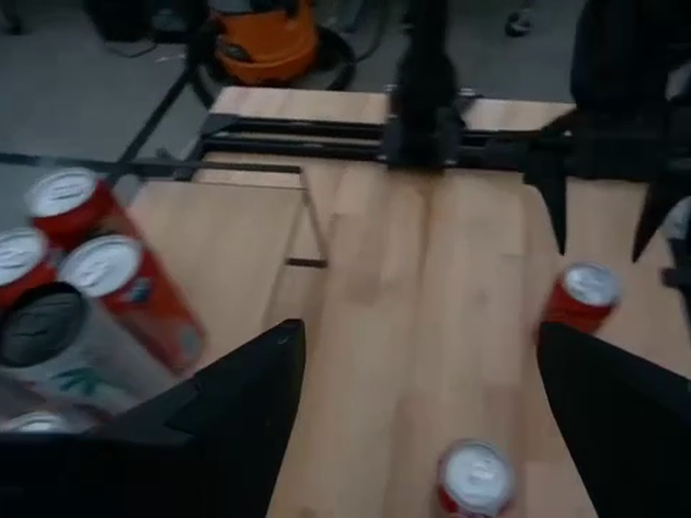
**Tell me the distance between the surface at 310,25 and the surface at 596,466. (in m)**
2.513

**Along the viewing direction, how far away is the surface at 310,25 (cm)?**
229.1

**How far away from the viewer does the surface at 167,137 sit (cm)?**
228.9

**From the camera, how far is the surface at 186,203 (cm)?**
53.9

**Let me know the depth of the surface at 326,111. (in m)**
0.859

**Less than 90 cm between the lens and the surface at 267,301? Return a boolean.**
True

